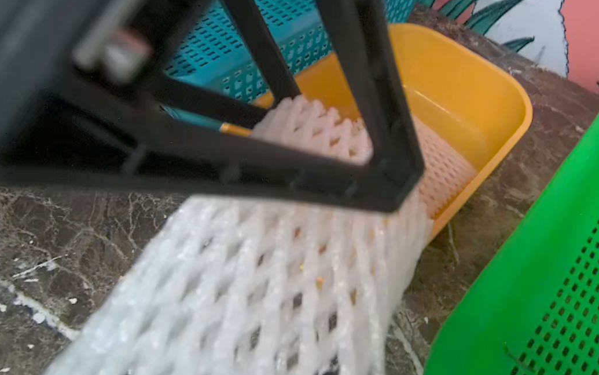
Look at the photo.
* **the spot at pixel <366, 71> range from camera:** 2.8 in
* **Euclidean distance the spot at pixel <136, 293> to the spot at pixel <17, 20>:** 2.4 in
* **camera range to the spot at pixel <136, 293>:** 3.5 in
